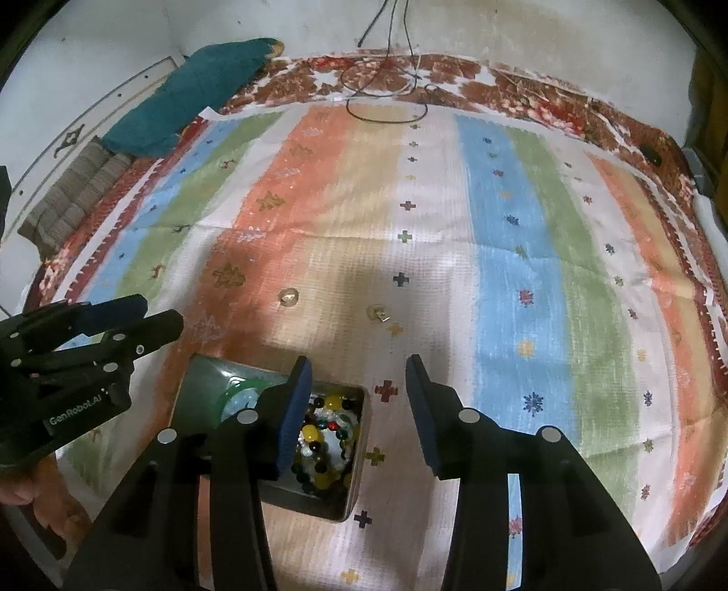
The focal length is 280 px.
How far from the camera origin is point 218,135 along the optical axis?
514mm

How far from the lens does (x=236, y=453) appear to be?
2.41 inches

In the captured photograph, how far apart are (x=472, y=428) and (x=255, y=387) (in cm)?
20.3

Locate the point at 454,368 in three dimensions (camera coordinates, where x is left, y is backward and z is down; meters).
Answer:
(-0.081, -0.234, 0.063)

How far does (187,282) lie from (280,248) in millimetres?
126

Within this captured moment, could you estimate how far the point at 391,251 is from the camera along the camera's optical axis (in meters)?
0.31

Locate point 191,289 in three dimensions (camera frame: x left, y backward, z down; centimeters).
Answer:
(20.4, -28.9, -1.0)

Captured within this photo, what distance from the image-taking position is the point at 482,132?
452 mm

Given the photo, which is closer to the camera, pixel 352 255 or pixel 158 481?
pixel 158 481

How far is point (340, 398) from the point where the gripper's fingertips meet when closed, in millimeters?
101

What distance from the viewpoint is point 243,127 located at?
515 mm

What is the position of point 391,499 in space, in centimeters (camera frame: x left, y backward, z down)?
(-2.3, -18.0, 16.1)

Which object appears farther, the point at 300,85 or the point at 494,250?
the point at 300,85

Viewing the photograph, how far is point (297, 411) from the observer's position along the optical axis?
9.2 centimetres

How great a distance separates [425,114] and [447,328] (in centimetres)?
47.2

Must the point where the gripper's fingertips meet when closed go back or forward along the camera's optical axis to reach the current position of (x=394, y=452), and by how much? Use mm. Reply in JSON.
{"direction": "forward", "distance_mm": 74}

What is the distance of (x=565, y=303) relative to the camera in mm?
259

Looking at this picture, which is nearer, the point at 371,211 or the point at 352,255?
the point at 352,255

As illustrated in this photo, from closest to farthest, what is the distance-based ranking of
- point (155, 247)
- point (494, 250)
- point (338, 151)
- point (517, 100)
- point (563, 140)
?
point (494, 250) < point (155, 247) < point (338, 151) < point (563, 140) < point (517, 100)

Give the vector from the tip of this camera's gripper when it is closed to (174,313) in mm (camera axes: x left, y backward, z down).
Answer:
(108, -3, -27)

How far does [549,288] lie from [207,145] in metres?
0.69

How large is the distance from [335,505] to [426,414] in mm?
152

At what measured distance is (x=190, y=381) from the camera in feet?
0.60

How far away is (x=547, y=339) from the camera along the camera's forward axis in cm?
24.1

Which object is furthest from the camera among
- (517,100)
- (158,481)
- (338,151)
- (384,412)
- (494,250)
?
(517,100)

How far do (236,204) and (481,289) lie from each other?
34.6cm

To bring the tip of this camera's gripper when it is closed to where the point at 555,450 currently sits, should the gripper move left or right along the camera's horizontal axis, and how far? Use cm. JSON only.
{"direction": "right", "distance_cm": 5.5}
